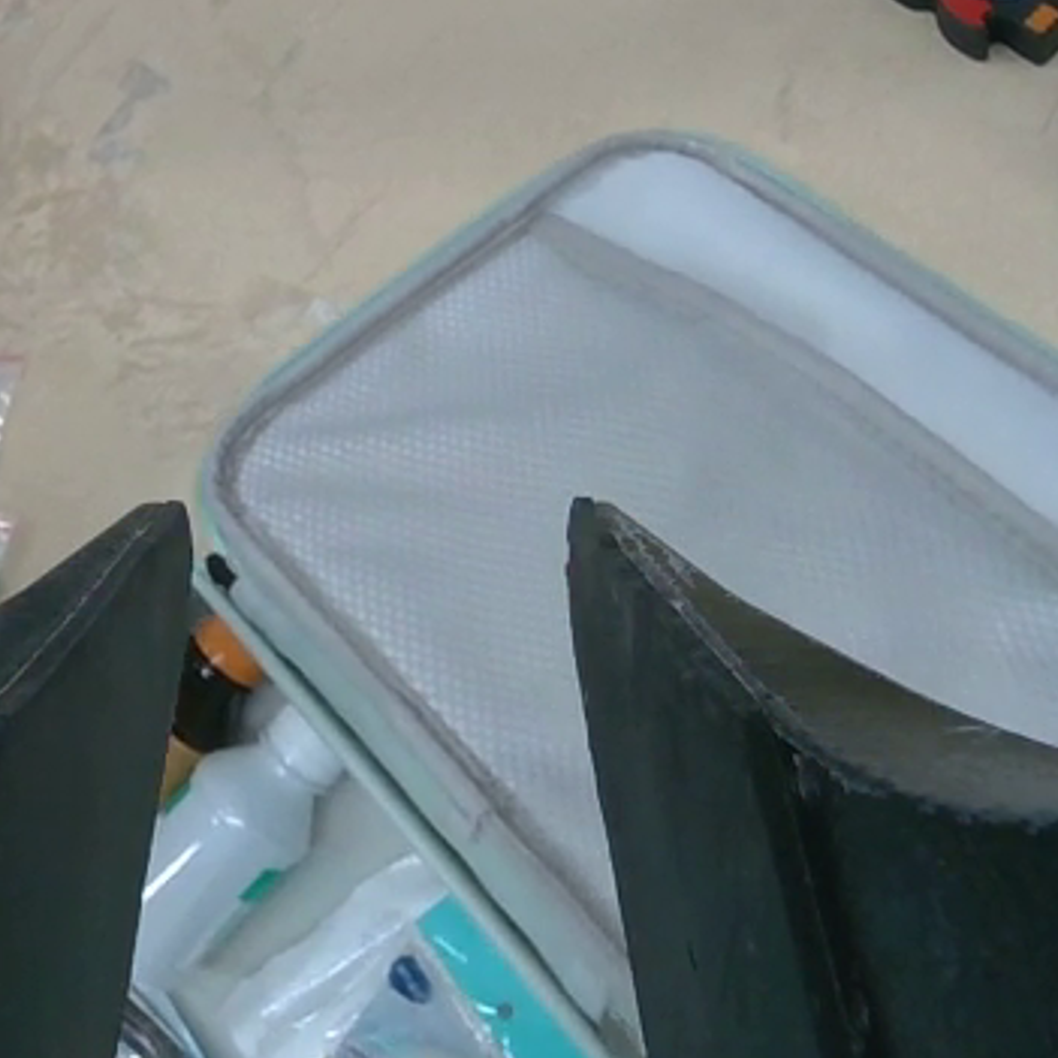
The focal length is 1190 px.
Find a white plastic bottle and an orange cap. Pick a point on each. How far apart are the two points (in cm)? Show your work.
White plastic bottle: at (233, 833), depth ≈ 38.1 cm
Orange cap: at (215, 637), depth ≈ 41.1 cm
Offset in the image plane ≈ 5.8 cm
Depth offset = 41.1 − 38.1 = 3.0 cm
Total distance = √(offset in the image plane² + depth offset²) = √(5.8² + 3.0²) = 6.5 cm
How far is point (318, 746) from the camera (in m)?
0.389
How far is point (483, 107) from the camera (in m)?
0.480
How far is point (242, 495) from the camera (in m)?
0.375
